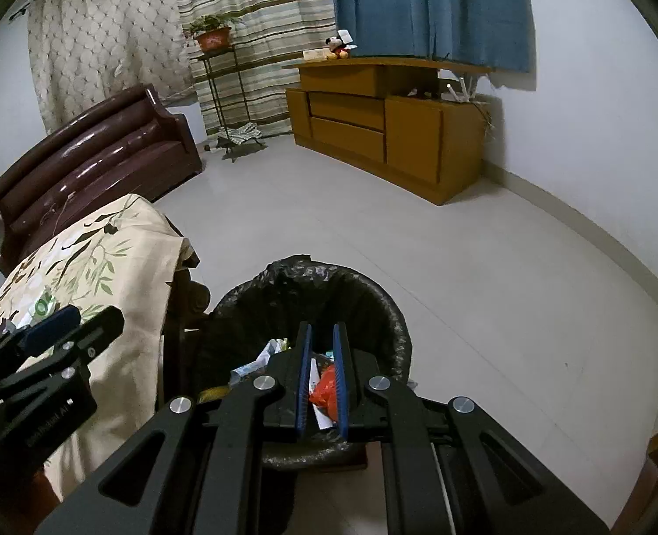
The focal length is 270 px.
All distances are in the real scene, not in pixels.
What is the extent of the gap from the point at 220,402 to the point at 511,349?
890 millimetres

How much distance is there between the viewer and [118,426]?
122 millimetres

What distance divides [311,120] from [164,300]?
1762 millimetres

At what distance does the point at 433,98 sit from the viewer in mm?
988

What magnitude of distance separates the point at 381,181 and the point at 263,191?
69.3 centimetres

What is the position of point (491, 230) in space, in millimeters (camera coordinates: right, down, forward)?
(744, -168, 1071)

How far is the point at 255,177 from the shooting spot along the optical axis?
1710 millimetres

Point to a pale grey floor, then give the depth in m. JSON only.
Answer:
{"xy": [410, 244], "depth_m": 1.071}

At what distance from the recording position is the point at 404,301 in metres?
0.877

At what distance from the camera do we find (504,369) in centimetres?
64.2

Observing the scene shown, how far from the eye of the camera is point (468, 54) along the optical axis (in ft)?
3.174

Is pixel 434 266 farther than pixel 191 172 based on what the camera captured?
No

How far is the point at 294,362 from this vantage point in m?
0.090

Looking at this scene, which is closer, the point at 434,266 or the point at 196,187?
the point at 434,266

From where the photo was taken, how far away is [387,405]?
0.226 ft

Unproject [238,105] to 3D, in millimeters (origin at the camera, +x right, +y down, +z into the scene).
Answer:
(-771, -1393, 1929)

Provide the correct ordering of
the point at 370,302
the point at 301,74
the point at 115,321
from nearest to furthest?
the point at 115,321 < the point at 370,302 < the point at 301,74

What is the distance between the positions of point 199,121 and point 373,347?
8.909 feet
